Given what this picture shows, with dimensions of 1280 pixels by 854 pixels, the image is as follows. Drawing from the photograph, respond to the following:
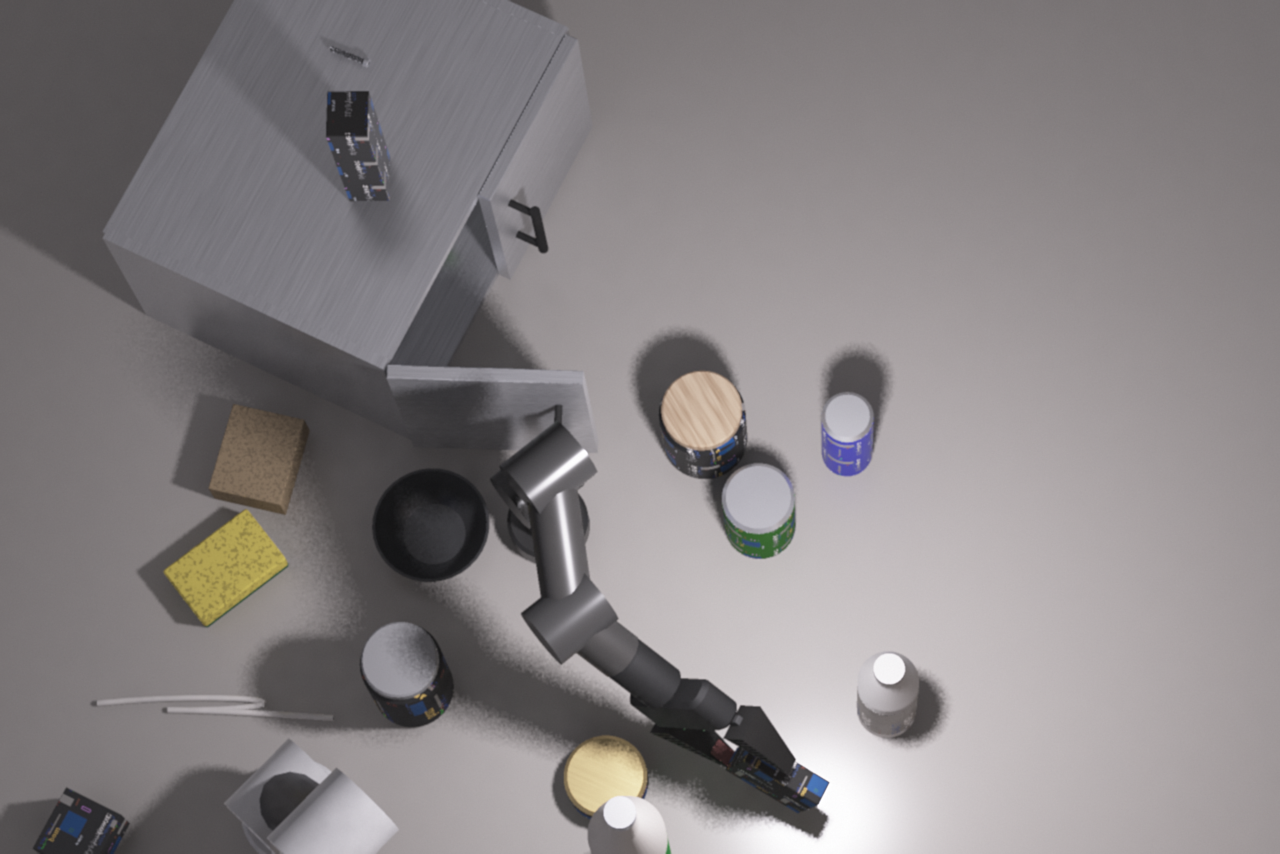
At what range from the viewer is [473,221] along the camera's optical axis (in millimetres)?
3814

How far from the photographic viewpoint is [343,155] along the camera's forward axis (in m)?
3.459

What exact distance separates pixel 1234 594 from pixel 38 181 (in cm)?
135.5

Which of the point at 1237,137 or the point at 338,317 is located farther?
the point at 1237,137

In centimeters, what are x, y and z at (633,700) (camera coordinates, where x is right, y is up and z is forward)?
(-0.6, -27.1, 352.1)

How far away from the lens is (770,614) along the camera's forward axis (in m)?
3.684

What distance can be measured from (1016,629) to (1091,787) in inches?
7.10

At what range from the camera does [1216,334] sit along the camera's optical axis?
3.748 metres

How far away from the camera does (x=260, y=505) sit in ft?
12.228

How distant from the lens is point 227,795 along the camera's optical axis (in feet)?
12.000

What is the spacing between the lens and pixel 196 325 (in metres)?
3.744

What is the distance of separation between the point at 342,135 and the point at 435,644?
0.529m

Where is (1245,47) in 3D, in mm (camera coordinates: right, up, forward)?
(653, 410, 3840)

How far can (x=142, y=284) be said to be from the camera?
3.688 meters

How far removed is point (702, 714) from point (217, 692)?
0.557 m

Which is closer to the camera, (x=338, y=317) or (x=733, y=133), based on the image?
(x=338, y=317)

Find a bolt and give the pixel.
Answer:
[351, 56]
